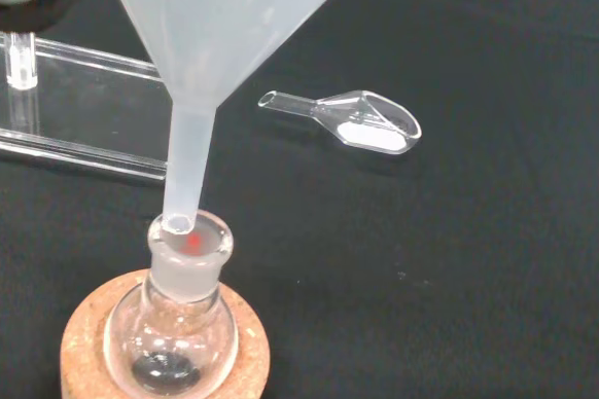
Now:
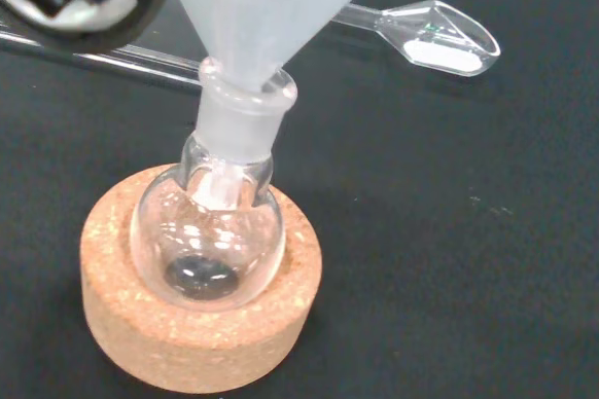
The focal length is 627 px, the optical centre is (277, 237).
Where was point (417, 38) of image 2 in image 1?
[349, 121]
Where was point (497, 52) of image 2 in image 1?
[418, 135]
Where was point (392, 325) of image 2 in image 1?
out of view
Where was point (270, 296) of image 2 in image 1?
[226, 391]
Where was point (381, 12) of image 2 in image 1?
[315, 102]
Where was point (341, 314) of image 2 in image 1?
[288, 392]
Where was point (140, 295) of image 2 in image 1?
out of view
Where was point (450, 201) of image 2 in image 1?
[379, 277]
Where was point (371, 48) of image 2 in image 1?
[308, 132]
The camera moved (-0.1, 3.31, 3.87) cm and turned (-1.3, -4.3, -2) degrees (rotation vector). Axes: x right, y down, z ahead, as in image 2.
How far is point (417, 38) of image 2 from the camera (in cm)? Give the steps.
In image 1: (349, 121)
Lens distortion: small
With the camera's turn undone = (349, 121) rotated by (1.3, 4.3, 2) degrees = (402, 108)
Disparity in y = 108 − 38 = 70 px
Pixels from centre = 108 − 237 = -129 px
Depth = (focal length × move down − pixels from centre × move ahead) ÷ disparity = (627 × 3.31 − (-129) × 3.87) ÷ 70 = (2075.37 − (-499.23)) ÷ 70 = 2574.6 ÷ 70 = 36.8 cm
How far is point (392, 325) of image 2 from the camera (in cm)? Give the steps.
In image 1: out of view, so can't triangulate
Depth ≈ 23.8 cm
